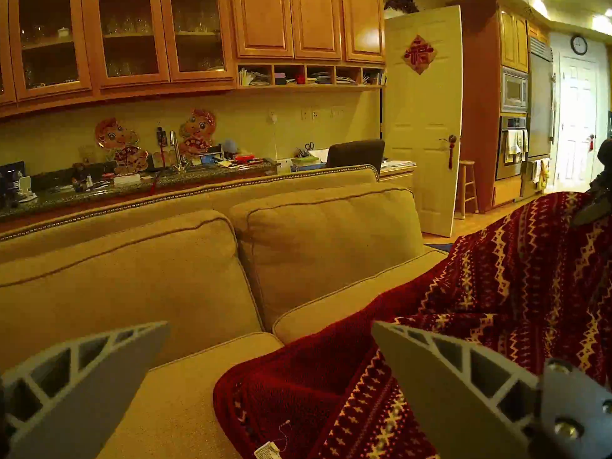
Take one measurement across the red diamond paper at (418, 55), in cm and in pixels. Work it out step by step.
True size ≈ 25.7 cm
Opposite edges: (410, 67), (428, 42)
Apparent size = sqrt((428 - 410)^2 + (67 - 42)^2) = 31 px
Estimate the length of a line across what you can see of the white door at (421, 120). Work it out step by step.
True size ≈ 70.9 cm
Opposite edges: (382, 120), (461, 121)
Apparent size = sqrt((461 - 382)^2 + (121 - 120)^2) = 79 px
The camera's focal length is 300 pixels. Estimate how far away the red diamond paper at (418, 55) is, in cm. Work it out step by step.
Distance from the camera = focal length * true size / apparent size = 300 * 25.7 / 31 = 248.7 cm
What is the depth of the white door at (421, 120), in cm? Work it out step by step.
Distance from the camera = focal length * true size / apparent size = 300 * 70.9 / 79 = 269.2 cm
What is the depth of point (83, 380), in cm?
6.9
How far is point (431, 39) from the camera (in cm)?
227.7
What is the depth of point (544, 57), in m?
3.051
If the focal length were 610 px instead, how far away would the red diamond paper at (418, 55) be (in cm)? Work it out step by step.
Distance from the camera = focal length * true size / apparent size = 610 * 25.7 / 31 = 505.7 cm
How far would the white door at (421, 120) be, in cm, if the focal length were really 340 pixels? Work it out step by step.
Distance from the camera = focal length * true size / apparent size = 340 * 70.9 / 79 = 305.1 cm
